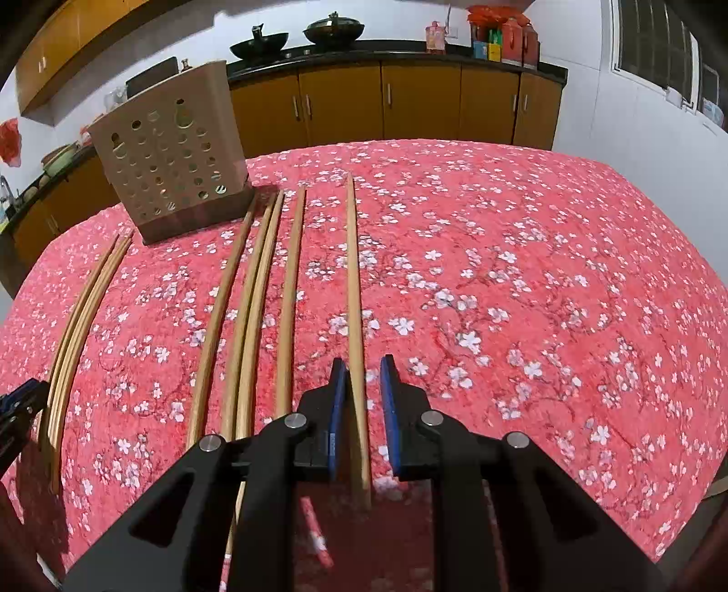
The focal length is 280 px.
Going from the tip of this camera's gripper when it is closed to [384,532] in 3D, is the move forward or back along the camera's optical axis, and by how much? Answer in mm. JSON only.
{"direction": "back", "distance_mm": 47}

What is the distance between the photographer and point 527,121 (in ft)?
4.004

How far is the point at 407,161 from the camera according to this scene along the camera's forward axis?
0.293 meters

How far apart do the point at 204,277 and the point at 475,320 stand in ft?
0.600

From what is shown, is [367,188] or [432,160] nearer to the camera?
[367,188]

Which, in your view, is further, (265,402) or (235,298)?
(235,298)

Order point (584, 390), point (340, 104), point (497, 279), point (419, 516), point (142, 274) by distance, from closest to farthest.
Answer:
1. point (419, 516)
2. point (584, 390)
3. point (497, 279)
4. point (142, 274)
5. point (340, 104)

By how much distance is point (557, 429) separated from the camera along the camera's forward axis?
100mm

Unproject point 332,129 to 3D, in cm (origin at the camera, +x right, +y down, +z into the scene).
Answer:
(-14.7, -80.2, 117.9)

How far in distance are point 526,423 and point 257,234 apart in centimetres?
21.7

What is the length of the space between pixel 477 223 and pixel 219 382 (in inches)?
8.34

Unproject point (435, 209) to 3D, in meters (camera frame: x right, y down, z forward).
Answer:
(0.061, -0.073, 0.223)

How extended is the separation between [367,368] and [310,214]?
14.5 centimetres

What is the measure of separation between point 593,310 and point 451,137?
4.838 ft

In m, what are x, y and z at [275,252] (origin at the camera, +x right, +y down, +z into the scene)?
(-0.063, -0.031, 0.195)

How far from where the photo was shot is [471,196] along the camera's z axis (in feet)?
0.786

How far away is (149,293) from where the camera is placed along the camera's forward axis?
176 millimetres

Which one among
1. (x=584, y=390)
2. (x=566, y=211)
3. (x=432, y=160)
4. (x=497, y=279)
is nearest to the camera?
(x=584, y=390)

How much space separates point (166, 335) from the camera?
0.491ft

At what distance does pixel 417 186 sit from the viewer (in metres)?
0.253

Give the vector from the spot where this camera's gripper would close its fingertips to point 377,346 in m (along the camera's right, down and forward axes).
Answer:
(0.006, -0.011, 0.011)

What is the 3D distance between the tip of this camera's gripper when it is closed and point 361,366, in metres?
0.005

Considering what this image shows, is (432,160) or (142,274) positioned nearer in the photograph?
(142,274)

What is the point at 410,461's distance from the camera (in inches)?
2.42

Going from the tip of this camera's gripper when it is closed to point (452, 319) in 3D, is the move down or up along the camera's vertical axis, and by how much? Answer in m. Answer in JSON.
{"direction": "up", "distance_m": 0.024}

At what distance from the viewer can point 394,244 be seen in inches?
7.58

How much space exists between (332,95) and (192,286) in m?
1.263
